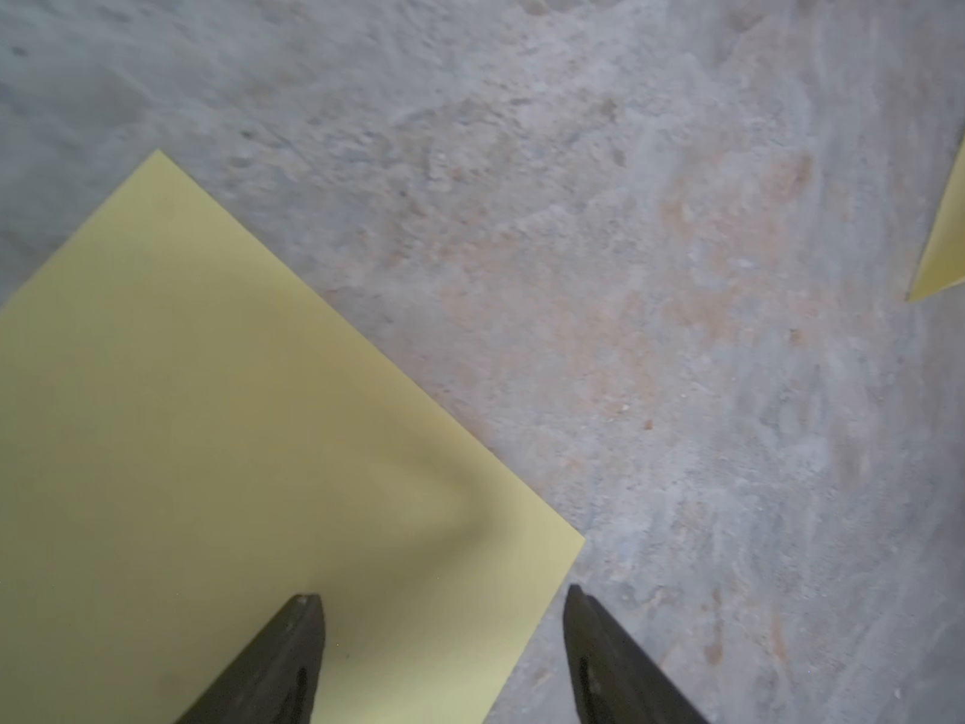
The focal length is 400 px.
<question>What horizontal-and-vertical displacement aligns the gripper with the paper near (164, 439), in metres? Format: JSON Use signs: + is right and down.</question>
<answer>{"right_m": -0.055, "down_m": -0.042}</answer>
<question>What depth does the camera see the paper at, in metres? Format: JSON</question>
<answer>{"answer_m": 0.079}</answer>
